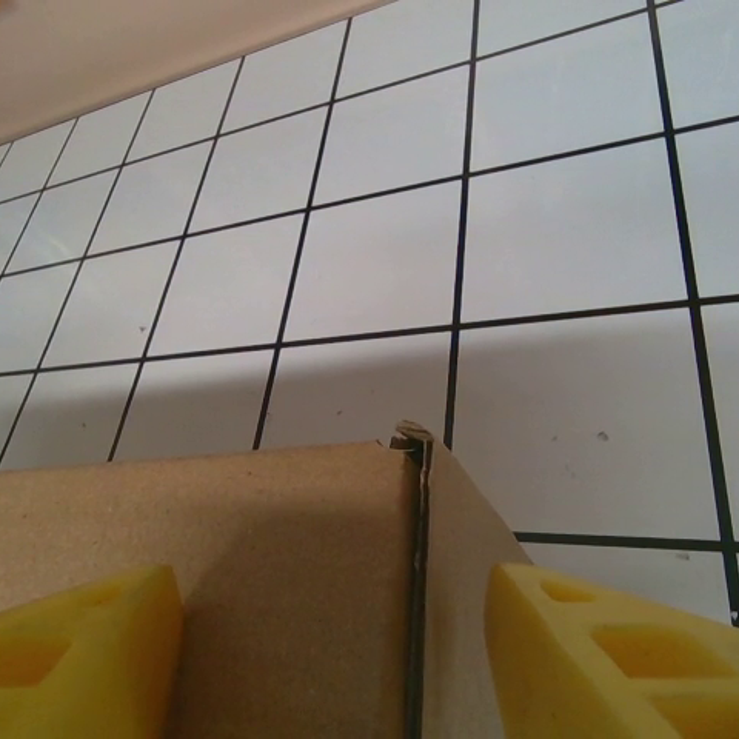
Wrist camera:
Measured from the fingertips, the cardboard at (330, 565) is 0.3 in away.
